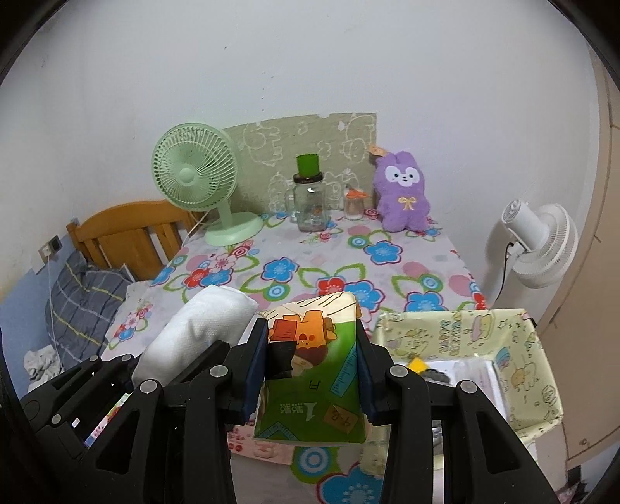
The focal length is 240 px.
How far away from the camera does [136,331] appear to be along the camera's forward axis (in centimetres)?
36.6

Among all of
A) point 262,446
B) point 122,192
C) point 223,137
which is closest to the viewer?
point 262,446

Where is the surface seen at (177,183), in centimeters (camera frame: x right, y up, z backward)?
(-28.4, 17.8, -44.3)

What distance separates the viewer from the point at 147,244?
0.81 m

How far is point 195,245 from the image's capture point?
2.006 ft

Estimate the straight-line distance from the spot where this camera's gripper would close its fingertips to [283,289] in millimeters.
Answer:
305

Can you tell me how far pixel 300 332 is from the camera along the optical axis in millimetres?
106

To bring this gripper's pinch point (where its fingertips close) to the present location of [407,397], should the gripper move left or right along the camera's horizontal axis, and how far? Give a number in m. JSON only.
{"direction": "right", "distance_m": 0.030}

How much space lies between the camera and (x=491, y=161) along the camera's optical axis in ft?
1.72

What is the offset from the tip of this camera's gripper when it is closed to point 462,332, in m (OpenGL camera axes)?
(0.174, -0.039, -0.094)

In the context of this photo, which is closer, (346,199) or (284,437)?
(284,437)

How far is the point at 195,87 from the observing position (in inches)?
19.44

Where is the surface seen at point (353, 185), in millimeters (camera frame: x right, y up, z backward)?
(130, 229, -650)

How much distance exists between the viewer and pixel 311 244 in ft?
1.79

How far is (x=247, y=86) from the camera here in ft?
1.64

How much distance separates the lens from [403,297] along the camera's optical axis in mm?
377

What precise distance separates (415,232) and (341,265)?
229 millimetres

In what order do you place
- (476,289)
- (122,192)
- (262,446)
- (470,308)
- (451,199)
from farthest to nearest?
(122,192)
(451,199)
(476,289)
(470,308)
(262,446)

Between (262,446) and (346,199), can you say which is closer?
(262,446)

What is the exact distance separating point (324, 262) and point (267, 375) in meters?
0.39

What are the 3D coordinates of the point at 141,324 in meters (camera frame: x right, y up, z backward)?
(-0.332, -0.117, -0.382)

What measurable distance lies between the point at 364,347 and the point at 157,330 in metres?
0.42

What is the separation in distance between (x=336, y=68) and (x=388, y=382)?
0.67 m

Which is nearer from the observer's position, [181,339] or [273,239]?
[181,339]

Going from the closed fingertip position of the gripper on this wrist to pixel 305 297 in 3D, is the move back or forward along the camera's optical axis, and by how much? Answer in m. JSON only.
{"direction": "forward", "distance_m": 0.277}

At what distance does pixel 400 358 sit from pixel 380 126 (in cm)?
56.6

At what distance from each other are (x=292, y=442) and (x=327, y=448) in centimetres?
17.6
